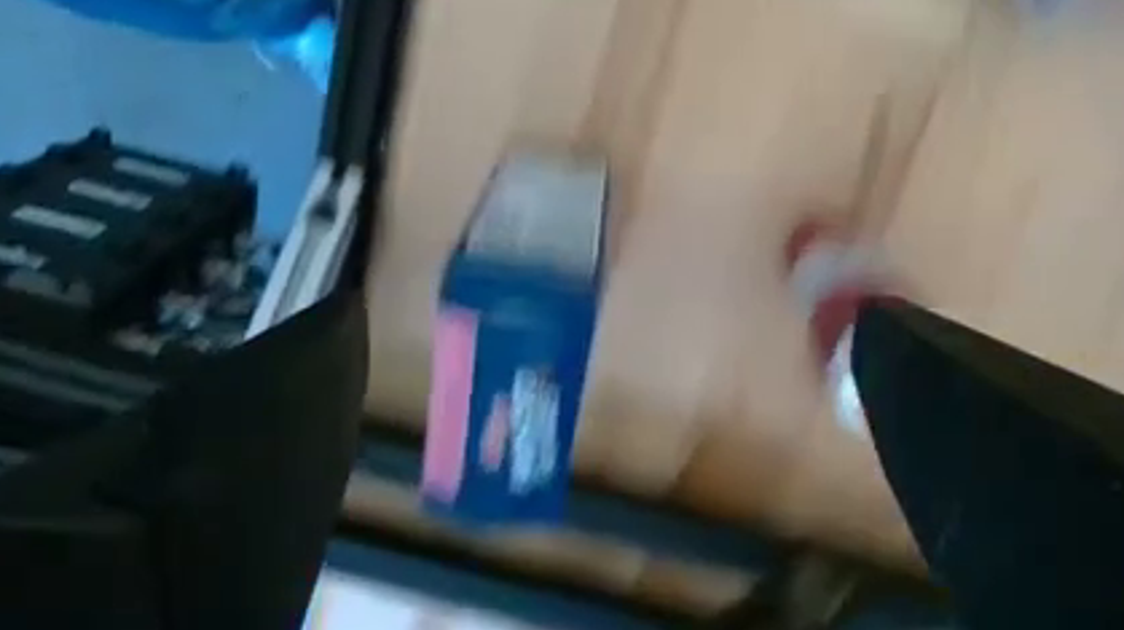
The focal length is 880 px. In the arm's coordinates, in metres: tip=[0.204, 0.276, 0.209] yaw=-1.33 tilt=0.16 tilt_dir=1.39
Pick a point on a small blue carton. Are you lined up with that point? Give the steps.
Small blue carton: pixel (521, 339)
Where the gripper would land: (658, 64)
Gap right in the image: about -0.030 m
Gap up in the image: about -0.049 m
Image right, in the arm's axes = (cos(yaw), sin(yaw)) = (cos(-1.33), sin(-1.33)) = (0.238, -0.971)
Image up, in the arm's axes = (-sin(yaw), cos(yaw)) = (0.971, 0.238)
Move = gap right * image right + gap up * image up = -0.030 * (0.238, -0.971) + (-0.049) * (0.971, 0.238) = (-0.055, 0.017) m
Target = tip + move = (0.204, 0.276) + (-0.055, 0.017) = (0.149, 0.293) m
Length of the move = sqrt((-0.055)^2 + 0.017^2) = 0.058 m
Lined up (within 0.02 m)? 0.058 >= 0.02, so no
